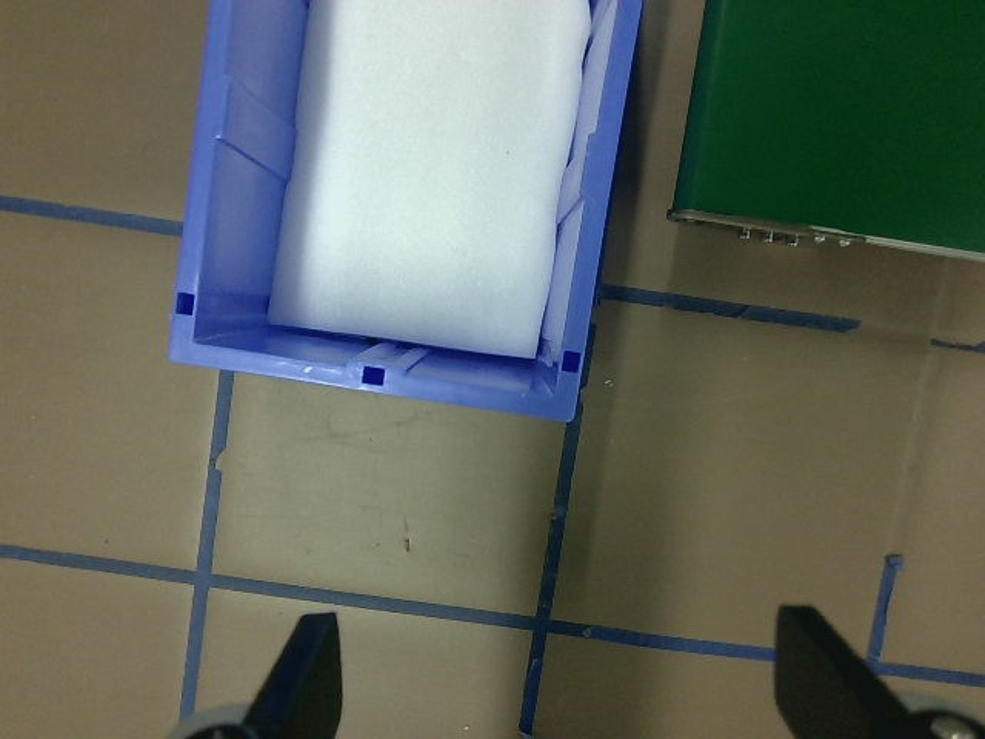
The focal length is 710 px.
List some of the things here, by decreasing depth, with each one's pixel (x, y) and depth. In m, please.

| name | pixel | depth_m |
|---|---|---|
| white foam block | [434, 136] | 0.443 |
| blue plastic bin | [242, 151] | 0.369 |

